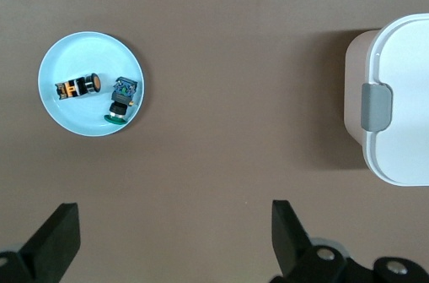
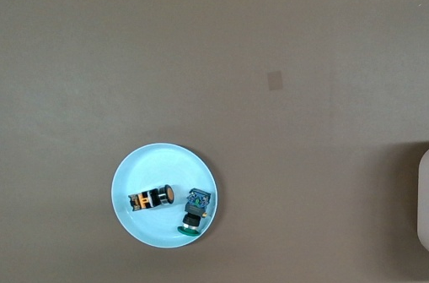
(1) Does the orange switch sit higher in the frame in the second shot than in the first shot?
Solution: no
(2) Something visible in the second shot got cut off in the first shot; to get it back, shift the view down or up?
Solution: up
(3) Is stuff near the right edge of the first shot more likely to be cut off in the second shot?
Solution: yes
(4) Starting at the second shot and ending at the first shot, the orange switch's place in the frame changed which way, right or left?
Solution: left
